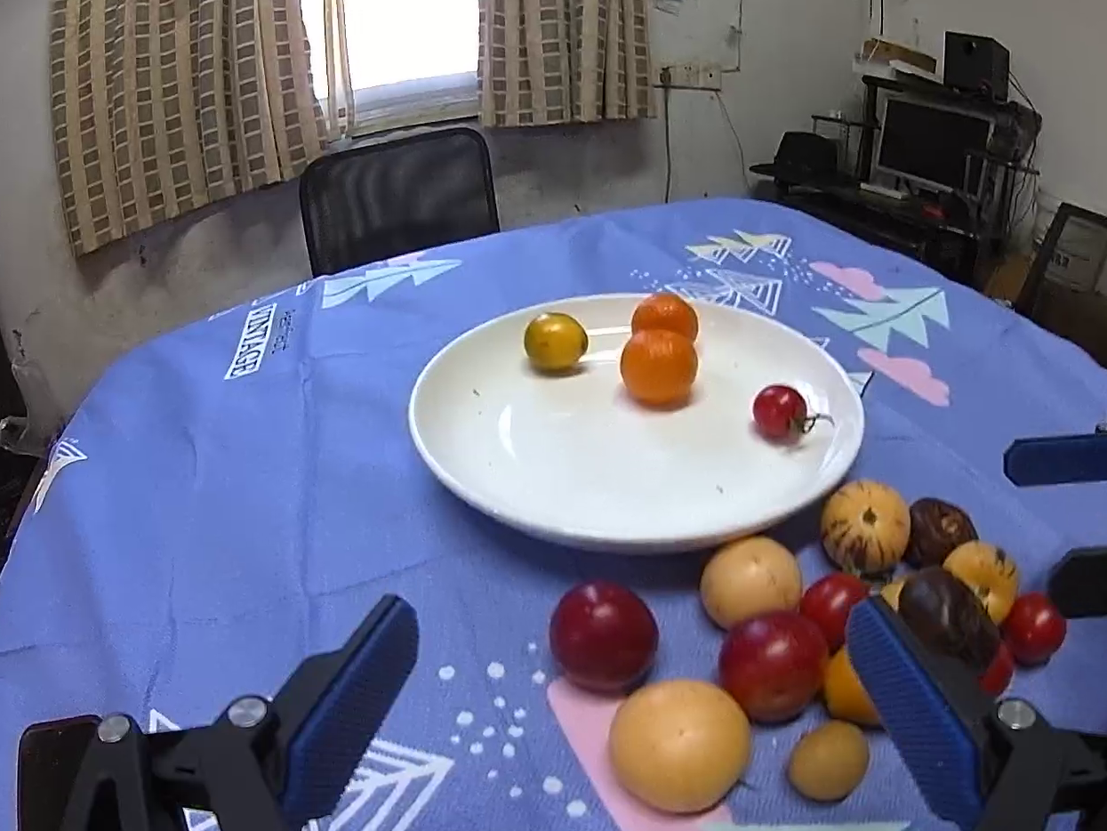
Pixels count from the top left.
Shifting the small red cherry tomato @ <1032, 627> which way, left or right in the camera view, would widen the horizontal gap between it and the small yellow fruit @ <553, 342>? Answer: right
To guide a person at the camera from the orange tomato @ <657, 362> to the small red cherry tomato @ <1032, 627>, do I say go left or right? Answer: right
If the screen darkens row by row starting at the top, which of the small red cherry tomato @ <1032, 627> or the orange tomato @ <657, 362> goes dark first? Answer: the orange tomato
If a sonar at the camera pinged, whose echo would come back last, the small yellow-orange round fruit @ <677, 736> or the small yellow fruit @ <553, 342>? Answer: the small yellow fruit
